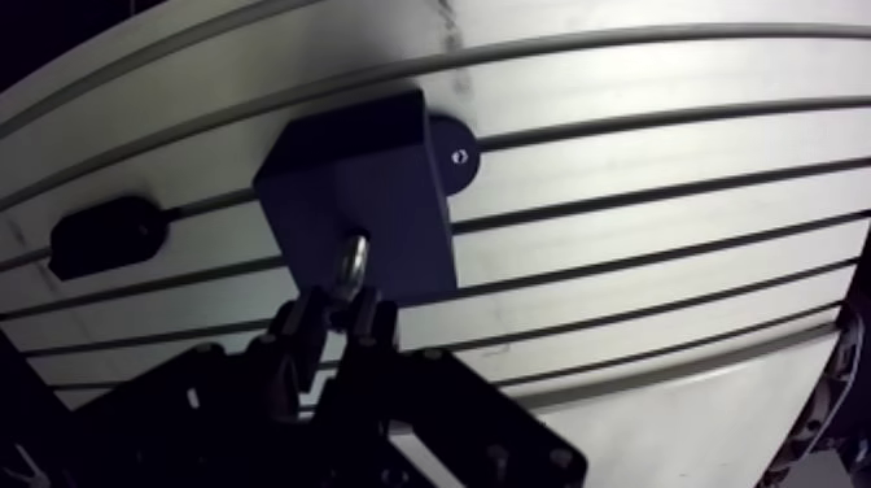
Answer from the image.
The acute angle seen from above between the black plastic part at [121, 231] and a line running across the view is 7°.
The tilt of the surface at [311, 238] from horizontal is 1°.
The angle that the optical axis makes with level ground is 55°.
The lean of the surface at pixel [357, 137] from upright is 1°.
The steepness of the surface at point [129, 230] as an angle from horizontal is 12°.
